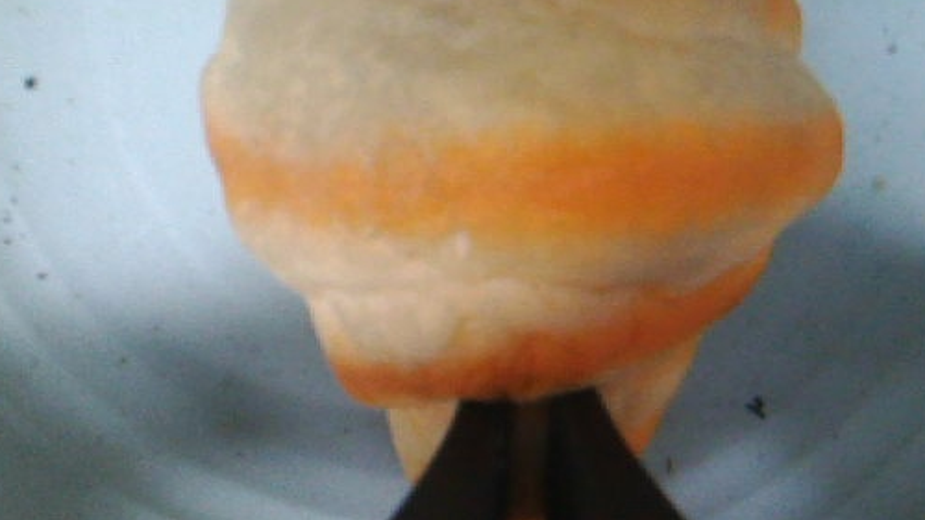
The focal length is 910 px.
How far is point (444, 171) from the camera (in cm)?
10.9
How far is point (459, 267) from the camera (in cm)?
11.2
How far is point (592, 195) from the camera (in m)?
0.110
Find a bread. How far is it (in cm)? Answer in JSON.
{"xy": [522, 128], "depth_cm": 10.9}
